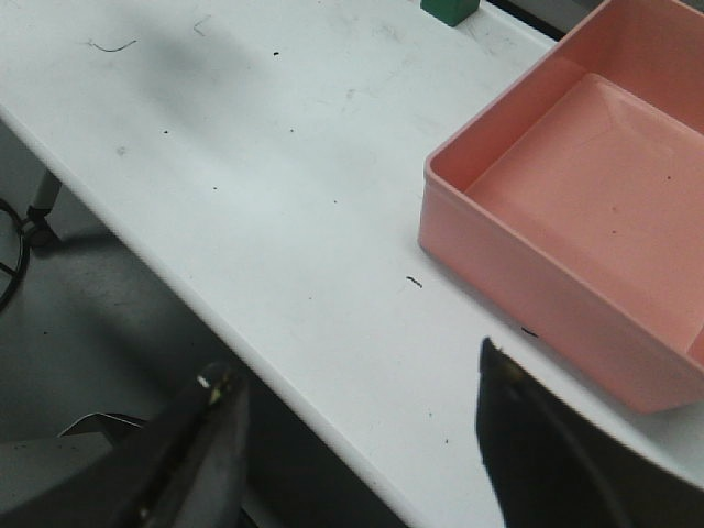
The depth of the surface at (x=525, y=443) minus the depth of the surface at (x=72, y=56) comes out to -46.1 cm.
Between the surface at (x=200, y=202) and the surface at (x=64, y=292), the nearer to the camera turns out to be the surface at (x=200, y=202).
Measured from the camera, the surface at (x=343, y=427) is 38.6 cm away.
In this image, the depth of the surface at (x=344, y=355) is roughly 41.2 cm.
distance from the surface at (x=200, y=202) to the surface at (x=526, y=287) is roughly 27.8 cm
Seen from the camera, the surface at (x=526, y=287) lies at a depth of 38.7 cm.
